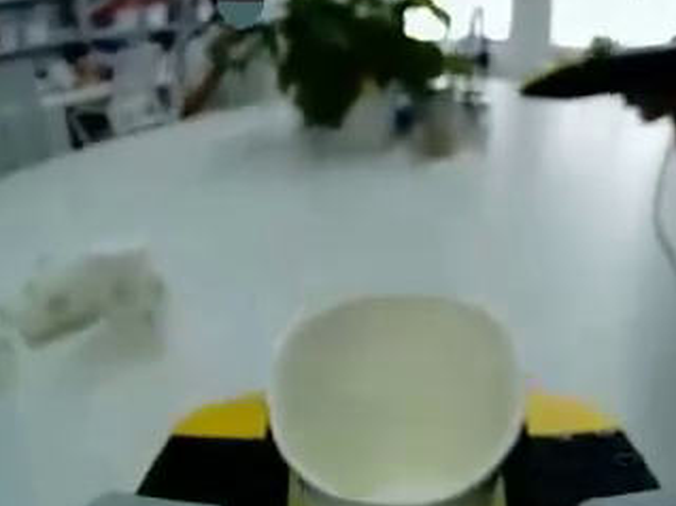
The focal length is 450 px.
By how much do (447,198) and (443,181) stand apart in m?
0.069

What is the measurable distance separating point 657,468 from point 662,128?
1084mm

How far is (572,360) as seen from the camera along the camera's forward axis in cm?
28.0

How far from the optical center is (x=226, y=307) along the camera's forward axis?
37.1 cm

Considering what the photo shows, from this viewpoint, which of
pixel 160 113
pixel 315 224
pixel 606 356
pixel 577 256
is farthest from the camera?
pixel 160 113

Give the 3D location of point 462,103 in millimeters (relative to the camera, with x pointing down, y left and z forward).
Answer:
(-253, -210, 721)

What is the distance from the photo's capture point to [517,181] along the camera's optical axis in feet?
2.002

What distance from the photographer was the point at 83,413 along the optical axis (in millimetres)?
257

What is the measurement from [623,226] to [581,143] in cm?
42.4

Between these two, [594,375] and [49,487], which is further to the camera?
[594,375]

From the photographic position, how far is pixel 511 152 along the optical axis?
0.753 meters

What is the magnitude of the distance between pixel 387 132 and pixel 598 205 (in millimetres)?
395

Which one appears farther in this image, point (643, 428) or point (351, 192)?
point (351, 192)

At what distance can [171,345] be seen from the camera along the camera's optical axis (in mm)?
327

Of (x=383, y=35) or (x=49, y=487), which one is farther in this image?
(x=383, y=35)

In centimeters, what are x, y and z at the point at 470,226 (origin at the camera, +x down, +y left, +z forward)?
(-2.8, -14.6, 48.5)

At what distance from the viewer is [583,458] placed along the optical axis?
0.068 meters

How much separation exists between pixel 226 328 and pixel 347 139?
19.93 inches

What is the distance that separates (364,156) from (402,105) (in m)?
0.121

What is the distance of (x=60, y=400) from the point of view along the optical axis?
0.266 metres

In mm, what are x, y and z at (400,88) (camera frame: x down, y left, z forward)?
(-281, -106, 738)

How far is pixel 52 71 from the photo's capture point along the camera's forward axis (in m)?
3.874

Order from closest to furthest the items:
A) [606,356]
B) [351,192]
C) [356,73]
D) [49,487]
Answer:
[49,487], [606,356], [351,192], [356,73]
